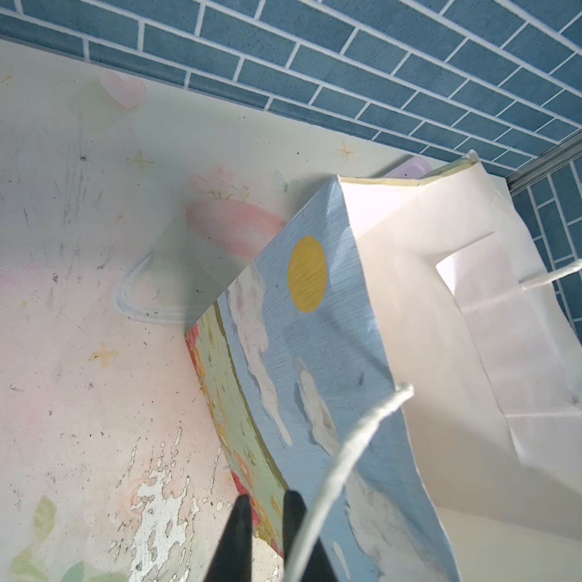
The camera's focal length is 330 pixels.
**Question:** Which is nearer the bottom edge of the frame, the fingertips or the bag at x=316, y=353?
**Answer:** The fingertips

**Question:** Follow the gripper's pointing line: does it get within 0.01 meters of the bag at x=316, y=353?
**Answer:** Nope

